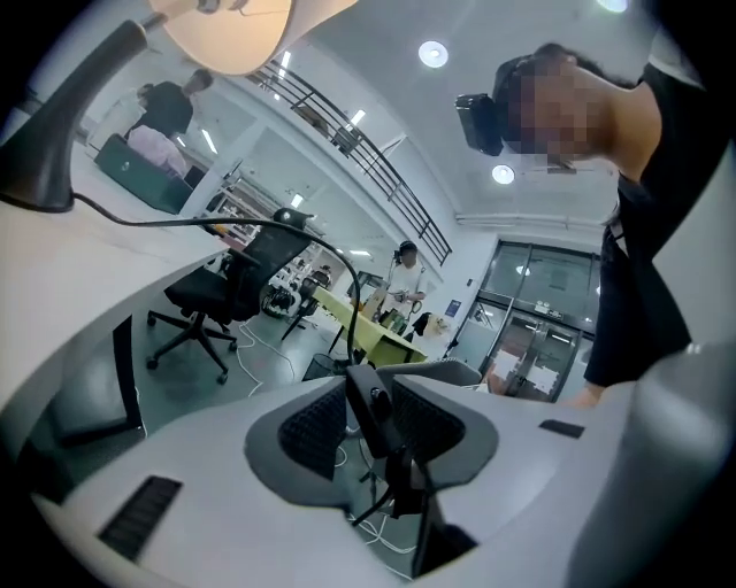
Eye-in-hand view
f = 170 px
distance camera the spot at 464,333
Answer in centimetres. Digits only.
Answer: 396.6
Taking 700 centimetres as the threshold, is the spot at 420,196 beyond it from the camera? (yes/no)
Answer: no
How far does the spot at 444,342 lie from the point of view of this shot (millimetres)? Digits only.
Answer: 3752
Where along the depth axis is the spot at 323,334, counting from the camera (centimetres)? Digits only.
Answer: 290.1
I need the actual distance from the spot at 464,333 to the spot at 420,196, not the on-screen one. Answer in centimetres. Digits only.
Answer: 363.1
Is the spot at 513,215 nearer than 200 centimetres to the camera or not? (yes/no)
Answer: no
